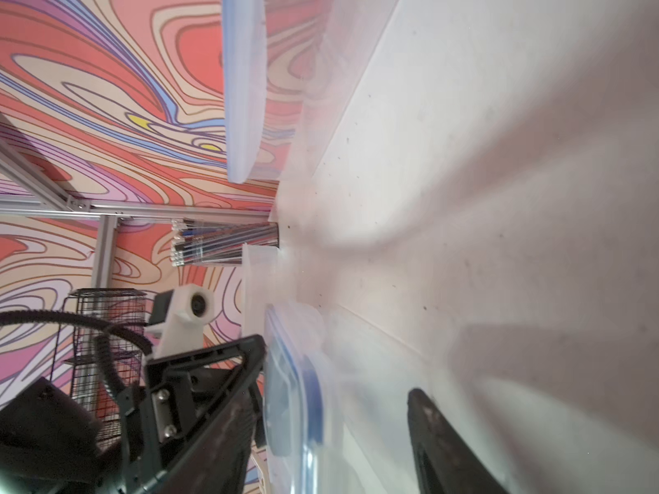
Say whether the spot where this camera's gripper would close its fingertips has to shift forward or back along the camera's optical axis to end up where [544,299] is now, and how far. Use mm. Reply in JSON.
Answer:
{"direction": "back", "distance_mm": 18}

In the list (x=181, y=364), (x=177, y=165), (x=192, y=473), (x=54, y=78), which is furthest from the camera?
(x=177, y=165)

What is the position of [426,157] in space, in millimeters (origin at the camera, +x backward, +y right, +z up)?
(-121, 42, 37)

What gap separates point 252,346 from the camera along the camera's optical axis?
194 mm

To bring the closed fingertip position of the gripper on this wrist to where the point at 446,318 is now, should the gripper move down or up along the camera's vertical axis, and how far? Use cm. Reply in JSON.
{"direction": "up", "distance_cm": 2.3}

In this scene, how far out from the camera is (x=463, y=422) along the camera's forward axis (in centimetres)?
10.4

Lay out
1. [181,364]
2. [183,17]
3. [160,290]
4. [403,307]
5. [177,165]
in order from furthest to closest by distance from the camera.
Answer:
1. [160,290]
2. [177,165]
3. [183,17]
4. [181,364]
5. [403,307]

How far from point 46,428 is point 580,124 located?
320 mm

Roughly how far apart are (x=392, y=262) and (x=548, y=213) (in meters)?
0.080

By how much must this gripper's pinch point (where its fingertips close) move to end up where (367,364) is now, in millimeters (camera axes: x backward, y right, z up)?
(-83, 24, -20)

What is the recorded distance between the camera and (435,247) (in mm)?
117

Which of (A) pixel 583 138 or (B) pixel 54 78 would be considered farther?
(B) pixel 54 78

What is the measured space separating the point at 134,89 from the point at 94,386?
0.533 metres

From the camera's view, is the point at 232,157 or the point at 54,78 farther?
the point at 54,78

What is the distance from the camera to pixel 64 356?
566mm

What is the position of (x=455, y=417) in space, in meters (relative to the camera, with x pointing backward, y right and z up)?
(-0.108, 0.049, -0.062)

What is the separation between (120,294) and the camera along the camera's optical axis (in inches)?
22.12

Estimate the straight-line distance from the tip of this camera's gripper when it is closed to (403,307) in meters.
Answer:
0.063

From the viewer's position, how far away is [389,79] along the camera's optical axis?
0.152m

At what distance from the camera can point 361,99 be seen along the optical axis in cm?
18.7

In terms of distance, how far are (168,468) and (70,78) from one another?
450mm

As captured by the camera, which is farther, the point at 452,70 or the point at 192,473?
the point at 452,70

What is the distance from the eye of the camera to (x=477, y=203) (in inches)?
3.82

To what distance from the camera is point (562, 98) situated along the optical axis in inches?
2.81

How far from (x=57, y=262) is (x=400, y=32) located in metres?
0.815

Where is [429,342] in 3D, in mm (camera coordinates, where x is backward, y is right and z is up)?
(-122, 44, -39)
